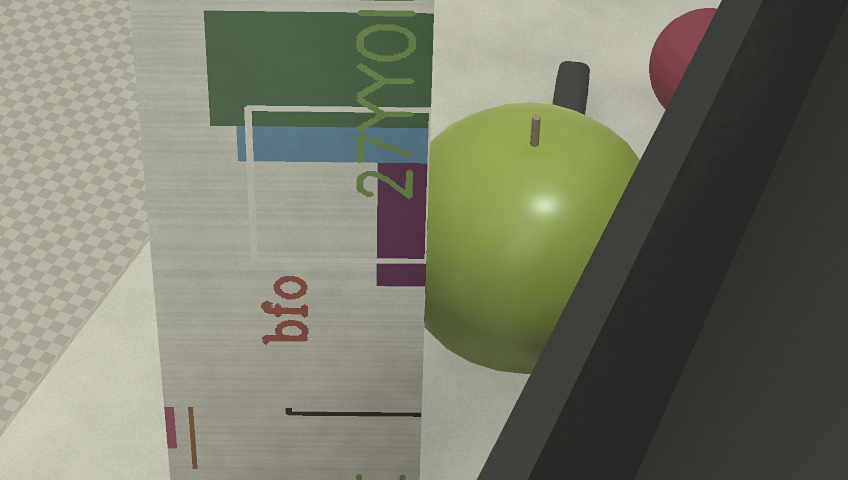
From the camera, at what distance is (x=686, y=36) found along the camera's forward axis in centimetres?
76.2

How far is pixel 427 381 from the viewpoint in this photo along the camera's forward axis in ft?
2.301

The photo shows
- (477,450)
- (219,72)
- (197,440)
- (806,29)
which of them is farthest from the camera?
(806,29)

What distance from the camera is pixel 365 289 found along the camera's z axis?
568 millimetres

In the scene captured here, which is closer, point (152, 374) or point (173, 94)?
point (173, 94)

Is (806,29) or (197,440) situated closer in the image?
(197,440)

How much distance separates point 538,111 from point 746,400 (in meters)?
0.107

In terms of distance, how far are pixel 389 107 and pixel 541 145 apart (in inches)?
5.70

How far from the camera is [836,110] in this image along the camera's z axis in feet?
2.588

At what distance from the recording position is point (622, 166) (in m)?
0.670

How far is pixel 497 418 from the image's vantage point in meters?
0.691

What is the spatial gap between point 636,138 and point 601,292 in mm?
226

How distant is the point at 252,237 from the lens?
55.6cm

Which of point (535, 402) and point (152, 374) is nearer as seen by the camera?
point (535, 402)

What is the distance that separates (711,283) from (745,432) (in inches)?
1.92

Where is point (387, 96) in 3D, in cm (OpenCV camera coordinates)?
(-0.8, -3.2, 52.5)

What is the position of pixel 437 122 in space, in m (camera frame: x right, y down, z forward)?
(0.005, -0.039, 0.785)

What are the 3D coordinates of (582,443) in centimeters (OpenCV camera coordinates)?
(3.9, 5.0, 57.3)

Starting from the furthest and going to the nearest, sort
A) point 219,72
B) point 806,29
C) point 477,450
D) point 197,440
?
point 806,29 > point 477,450 > point 197,440 > point 219,72

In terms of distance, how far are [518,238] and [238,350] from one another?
10.4cm

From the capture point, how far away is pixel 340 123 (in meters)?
0.530

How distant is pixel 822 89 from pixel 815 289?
0.317ft

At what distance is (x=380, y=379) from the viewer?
0.591 metres
